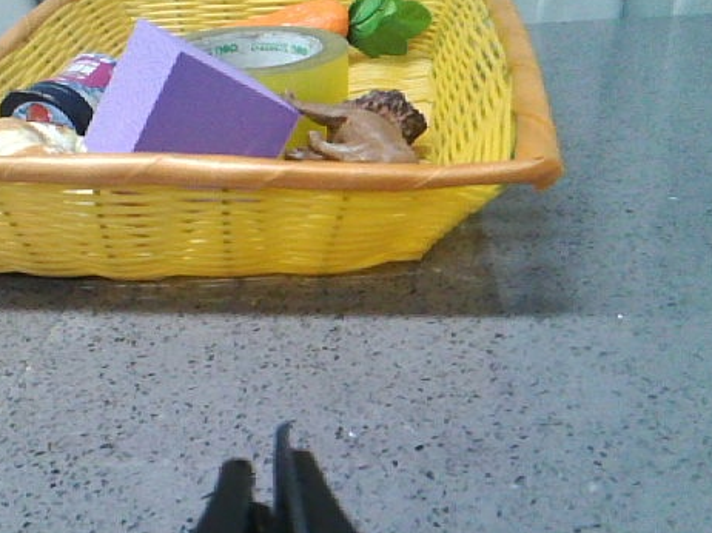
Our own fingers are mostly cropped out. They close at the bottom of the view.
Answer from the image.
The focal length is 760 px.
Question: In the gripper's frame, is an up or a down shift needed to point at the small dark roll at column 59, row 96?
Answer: Up.

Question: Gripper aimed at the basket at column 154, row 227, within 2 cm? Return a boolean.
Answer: False

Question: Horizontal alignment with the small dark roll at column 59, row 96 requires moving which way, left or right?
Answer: Left.

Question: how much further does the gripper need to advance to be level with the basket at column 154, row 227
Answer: 16.8 cm.

